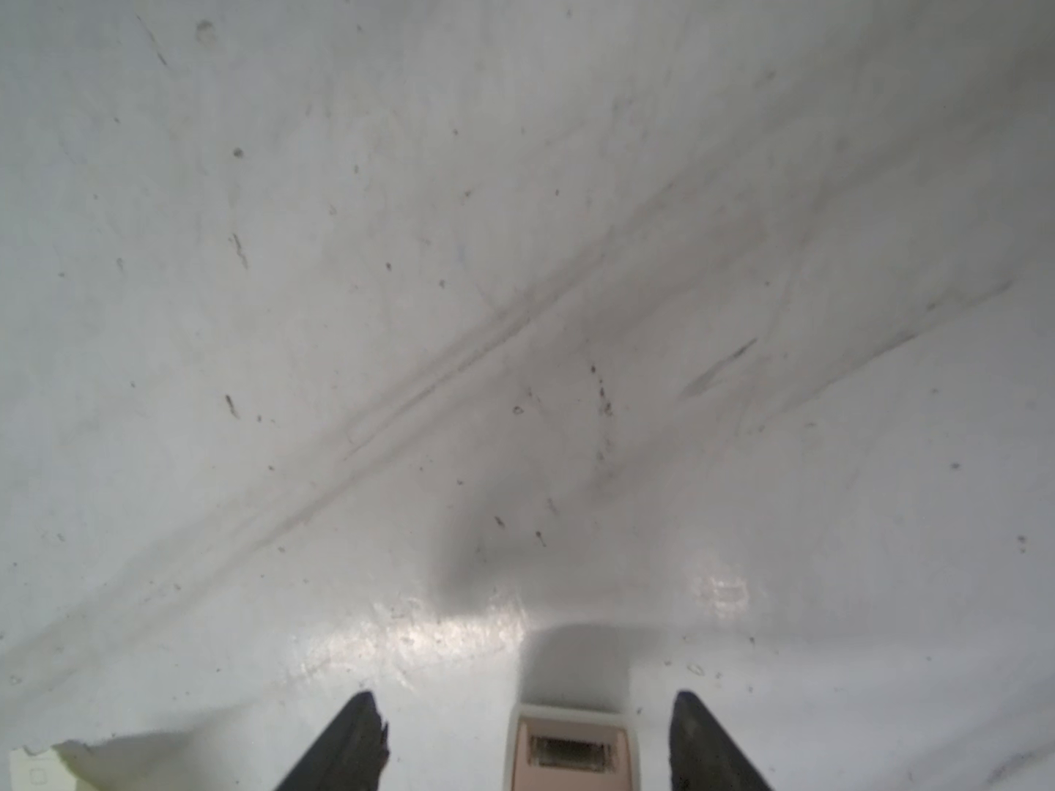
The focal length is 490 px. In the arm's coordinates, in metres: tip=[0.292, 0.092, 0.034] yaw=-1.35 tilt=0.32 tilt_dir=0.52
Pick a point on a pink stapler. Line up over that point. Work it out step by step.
Pink stapler: pixel (569, 790)
Spot straight below the gripper: (536, 652)
Error right in the image ≈ 0.009 m
Error up in the image ≈ -0.015 m
Image right, in the arm's axes = (cos(yaw), sin(yaw)) = (cos(-1.35), sin(-1.35)) = (0.219, -0.976)
Image up, in the arm's axes = (-sin(yaw), cos(yaw)) = (0.976, 0.219)
Move = error right × image right + error up × image up = 0.009 × (0.219, -0.976) + (-0.015) × (0.976, 0.219) = (-0.013, -0.012) m
Target = tip + move = (0.292, 0.092) + (-0.013, -0.012) = (0.279, 0.080) m
Length of the move = √((-0.013)² + (-0.012)²) = 0.018 m
Lined up to begin with (within 0.02 m)? 0.018 < 0.02, so yes
